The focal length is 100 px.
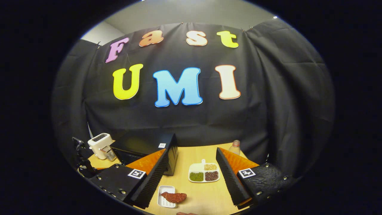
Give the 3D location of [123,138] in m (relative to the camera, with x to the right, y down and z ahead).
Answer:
(-0.411, 0.192, 0.443)

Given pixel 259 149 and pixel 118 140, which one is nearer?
pixel 118 140

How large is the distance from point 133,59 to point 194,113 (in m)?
0.696

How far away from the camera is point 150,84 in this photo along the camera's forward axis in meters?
0.620

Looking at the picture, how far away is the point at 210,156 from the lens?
0.502 m

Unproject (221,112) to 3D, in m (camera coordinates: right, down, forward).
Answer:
(0.207, 0.020, 0.651)

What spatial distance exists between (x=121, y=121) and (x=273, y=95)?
124.7cm

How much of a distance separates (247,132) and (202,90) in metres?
0.524

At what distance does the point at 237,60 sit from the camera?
630 mm

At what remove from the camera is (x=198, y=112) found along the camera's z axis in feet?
2.141

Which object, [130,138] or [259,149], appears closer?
[130,138]

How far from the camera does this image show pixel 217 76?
0.637 meters

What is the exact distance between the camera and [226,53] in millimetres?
625

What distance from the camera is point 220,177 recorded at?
1.052 ft

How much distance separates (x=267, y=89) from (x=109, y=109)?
1366 mm

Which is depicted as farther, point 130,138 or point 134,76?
point 134,76

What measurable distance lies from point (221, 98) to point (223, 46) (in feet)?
1.711

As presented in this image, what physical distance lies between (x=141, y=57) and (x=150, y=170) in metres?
0.808

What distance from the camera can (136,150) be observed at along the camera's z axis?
0.342m

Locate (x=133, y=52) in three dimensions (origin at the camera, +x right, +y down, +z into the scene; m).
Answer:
(-0.491, -0.536, 0.551)

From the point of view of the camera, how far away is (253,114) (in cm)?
64.7
